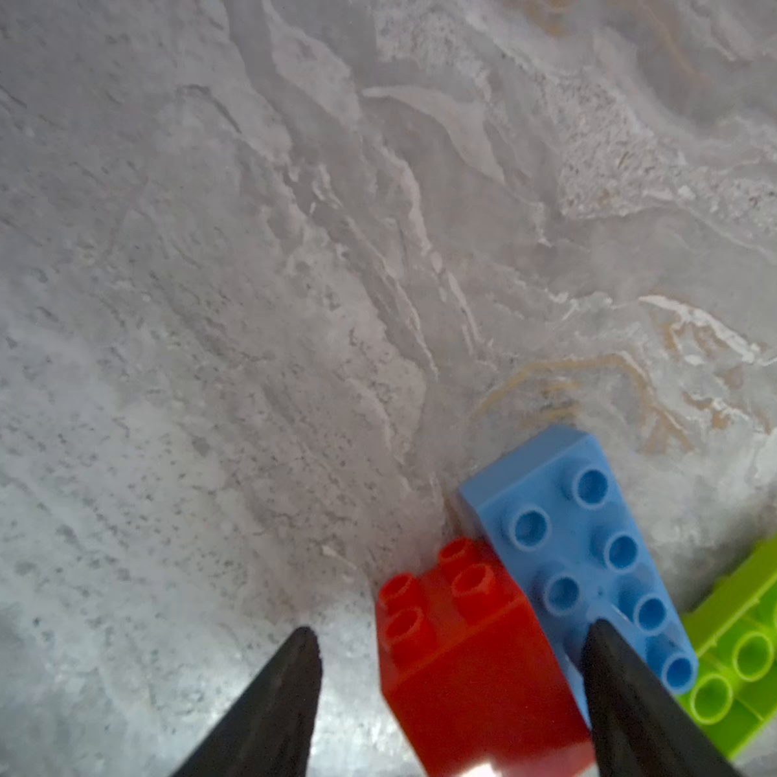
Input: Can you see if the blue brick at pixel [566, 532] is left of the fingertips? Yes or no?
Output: no
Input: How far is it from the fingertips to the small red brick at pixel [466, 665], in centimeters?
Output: ~1.5 cm
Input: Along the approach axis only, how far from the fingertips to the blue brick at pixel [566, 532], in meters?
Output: ~0.013 m
